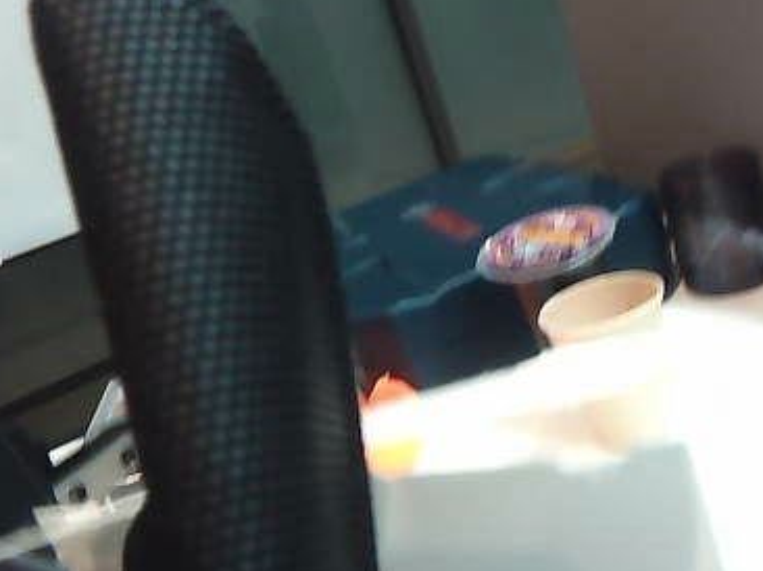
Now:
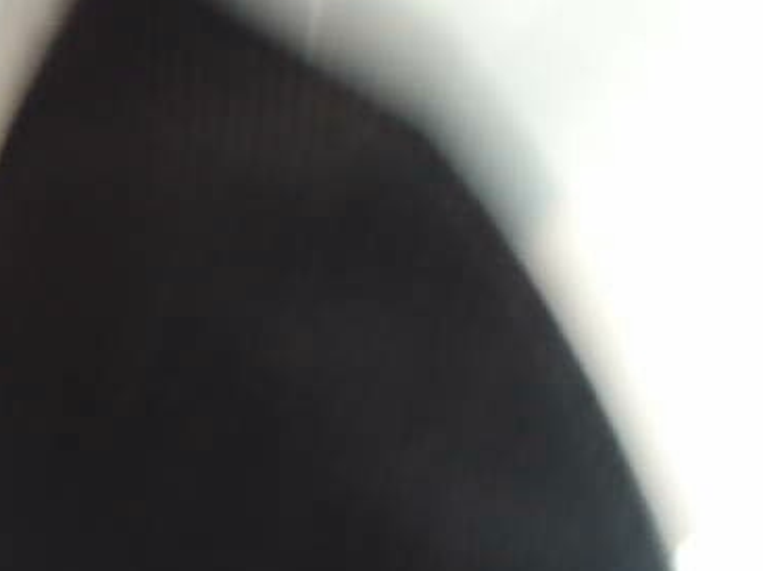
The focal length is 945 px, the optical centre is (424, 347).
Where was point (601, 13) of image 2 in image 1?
out of view
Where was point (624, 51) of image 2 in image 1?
out of view
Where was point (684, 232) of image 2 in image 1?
out of view
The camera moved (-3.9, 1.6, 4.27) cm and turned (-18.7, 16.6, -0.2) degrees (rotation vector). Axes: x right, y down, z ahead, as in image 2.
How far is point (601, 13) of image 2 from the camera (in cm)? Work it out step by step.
In image 1: out of view, so can't triangulate
Depth by eye: about 56.9 cm
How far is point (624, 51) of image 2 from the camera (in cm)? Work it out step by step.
In image 1: out of view, so can't triangulate
Depth by eye: about 53.7 cm
